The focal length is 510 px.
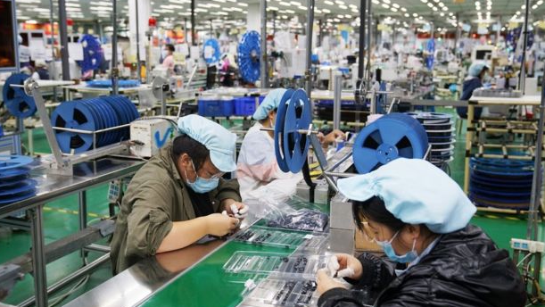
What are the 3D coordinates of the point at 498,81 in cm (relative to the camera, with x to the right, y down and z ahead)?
(397, -126, 889)

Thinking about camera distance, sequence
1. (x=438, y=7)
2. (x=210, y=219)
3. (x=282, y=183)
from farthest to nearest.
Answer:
(x=438, y=7), (x=282, y=183), (x=210, y=219)

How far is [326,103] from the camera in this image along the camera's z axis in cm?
671

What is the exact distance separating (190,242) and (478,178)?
4266 millimetres

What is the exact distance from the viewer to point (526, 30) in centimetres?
642

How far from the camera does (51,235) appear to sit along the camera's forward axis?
4698 millimetres

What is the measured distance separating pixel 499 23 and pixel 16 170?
22974mm

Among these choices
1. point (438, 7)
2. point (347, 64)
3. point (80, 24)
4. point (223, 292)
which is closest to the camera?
point (223, 292)

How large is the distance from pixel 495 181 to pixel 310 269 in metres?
4.16

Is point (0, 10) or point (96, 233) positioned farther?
point (0, 10)

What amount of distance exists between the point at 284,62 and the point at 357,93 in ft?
9.15

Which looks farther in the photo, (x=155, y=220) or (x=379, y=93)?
(x=379, y=93)

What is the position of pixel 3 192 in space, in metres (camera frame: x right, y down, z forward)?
(-1.37, 0.20, 2.60)

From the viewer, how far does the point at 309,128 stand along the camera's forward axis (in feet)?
7.50

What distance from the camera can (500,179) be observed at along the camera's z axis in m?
5.32

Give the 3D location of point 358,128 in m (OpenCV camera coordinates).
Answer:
(0.81, -0.24, 4.82)

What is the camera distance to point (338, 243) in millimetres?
2007

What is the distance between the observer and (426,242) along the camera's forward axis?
1.37 m

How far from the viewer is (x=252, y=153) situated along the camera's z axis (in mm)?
3486

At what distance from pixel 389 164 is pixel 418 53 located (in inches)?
575

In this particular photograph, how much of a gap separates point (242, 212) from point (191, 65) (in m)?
9.05

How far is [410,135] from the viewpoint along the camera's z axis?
209 cm

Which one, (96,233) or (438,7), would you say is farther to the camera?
(438,7)
